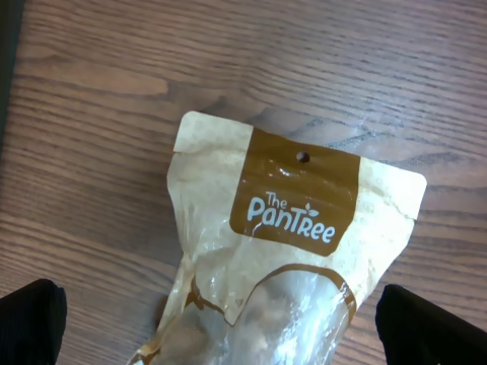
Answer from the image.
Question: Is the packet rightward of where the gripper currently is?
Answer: yes

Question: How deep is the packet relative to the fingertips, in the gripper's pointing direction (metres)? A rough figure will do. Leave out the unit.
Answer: 0.09

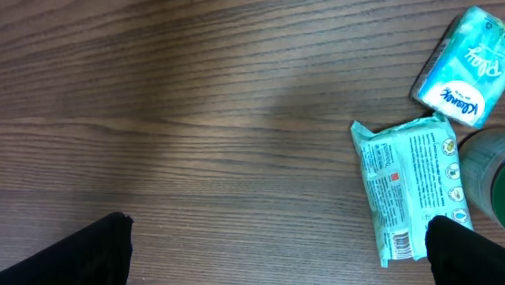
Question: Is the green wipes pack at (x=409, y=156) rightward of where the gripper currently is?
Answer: yes

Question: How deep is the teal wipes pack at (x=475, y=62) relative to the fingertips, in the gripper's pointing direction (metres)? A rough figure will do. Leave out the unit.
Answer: 0.14

